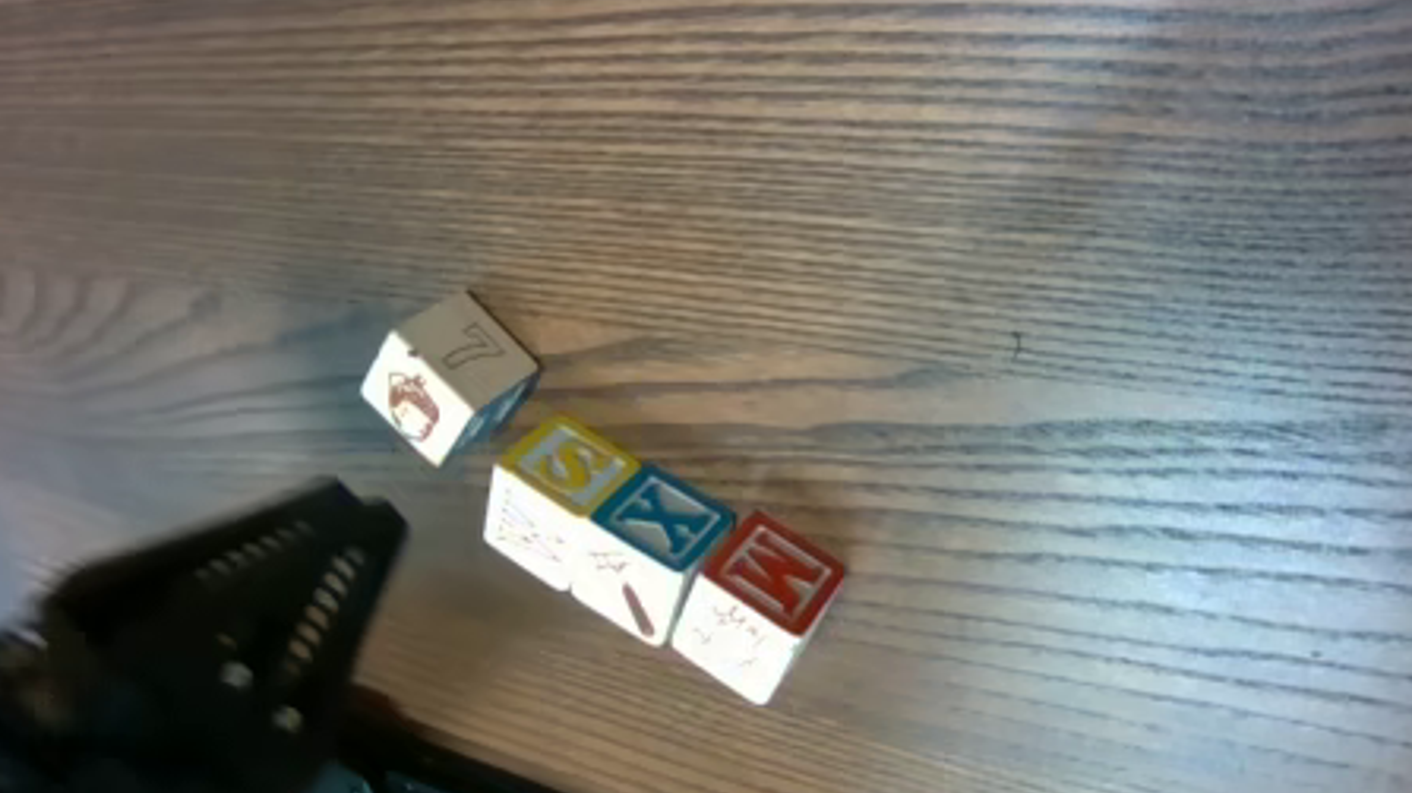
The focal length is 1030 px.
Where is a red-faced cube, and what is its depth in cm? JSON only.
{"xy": [766, 582], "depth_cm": 25.5}
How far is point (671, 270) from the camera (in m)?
0.243
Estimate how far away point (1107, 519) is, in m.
0.220
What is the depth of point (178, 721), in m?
0.248
